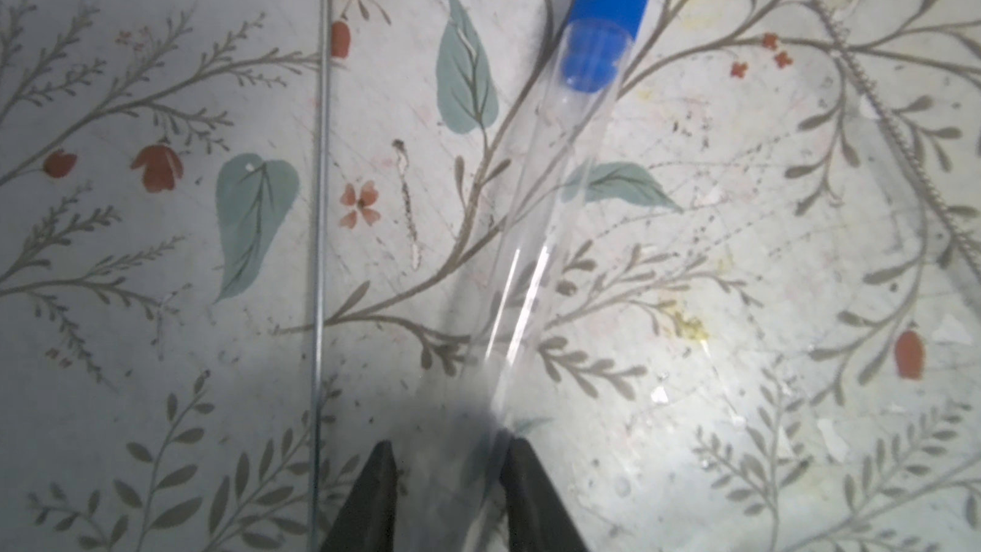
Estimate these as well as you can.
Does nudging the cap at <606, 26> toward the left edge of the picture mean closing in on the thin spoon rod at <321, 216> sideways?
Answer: yes
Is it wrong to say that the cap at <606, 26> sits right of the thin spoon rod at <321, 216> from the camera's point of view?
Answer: no
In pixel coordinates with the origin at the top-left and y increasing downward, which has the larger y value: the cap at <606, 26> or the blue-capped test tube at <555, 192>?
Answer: the blue-capped test tube
